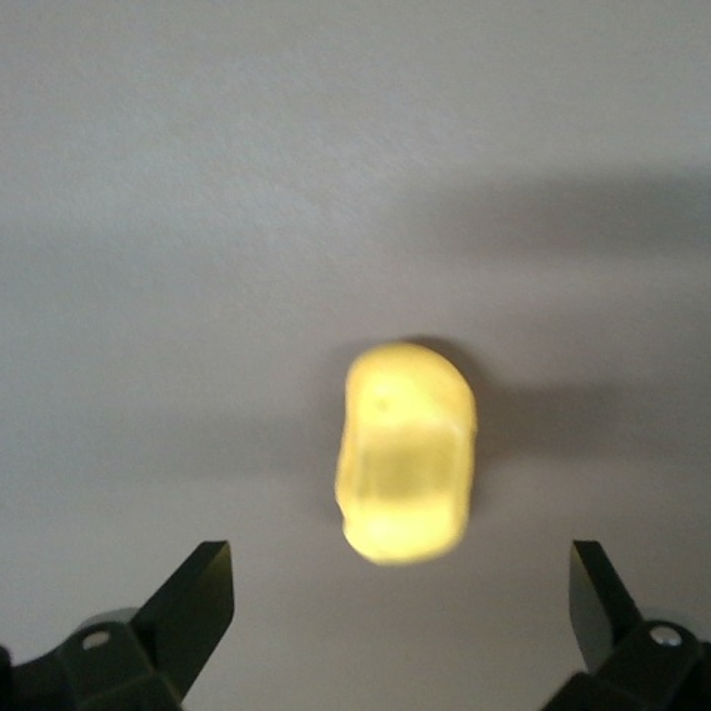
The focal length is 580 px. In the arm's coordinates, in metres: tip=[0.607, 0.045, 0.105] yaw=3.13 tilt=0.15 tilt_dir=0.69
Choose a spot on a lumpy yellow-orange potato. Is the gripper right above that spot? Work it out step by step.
Lumpy yellow-orange potato: pixel (406, 458)
Where the gripper would land: (427, 501)
Gap right in the picture ≈ -0.008 m
Gap up in the picture ≈ 0.017 m
Picture right, in the arm's axes = (cos(yaw), sin(yaw)) = (cos(3.13), sin(3.13)) = (-1.000, 0.012)
Picture up, in the arm's axes = (-sin(yaw), cos(yaw)) = (-0.012, -1.000)
Move = gap right × picture right + gap up × picture up = -0.008 × (-1.000, 0.012) + 0.017 × (-0.012, -1.000) = (0.008, -0.017) m
Goal = tip + move = (0.607, 0.045) + (0.008, -0.017) = (0.615, 0.028) m
Length of the move = √(0.008² + (-0.017)²) = 0.019 m
Lined up (within 0.02 m)? 0.019 < 0.02, so yes
